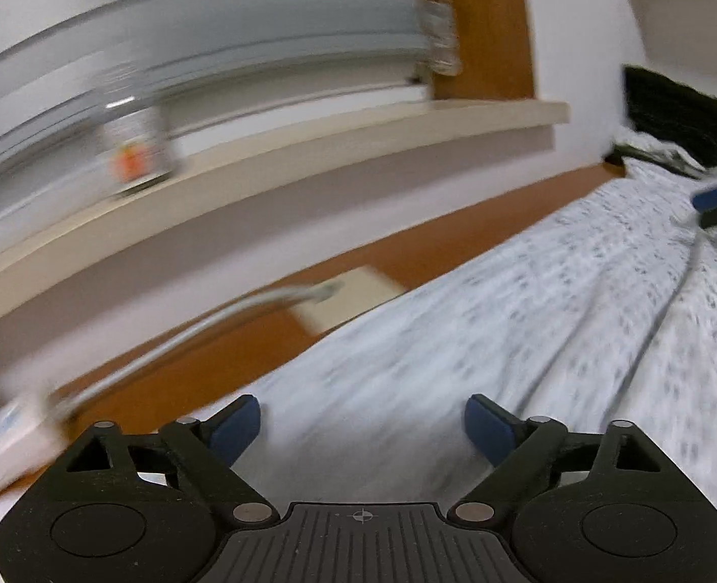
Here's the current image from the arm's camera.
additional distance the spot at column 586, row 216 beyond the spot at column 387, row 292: 2.3 inches.
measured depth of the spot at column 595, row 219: 13.0 inches.
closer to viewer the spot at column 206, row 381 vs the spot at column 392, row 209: The spot at column 206, row 381.
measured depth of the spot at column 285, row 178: 9.8 inches.
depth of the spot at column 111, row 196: 8.8 inches.
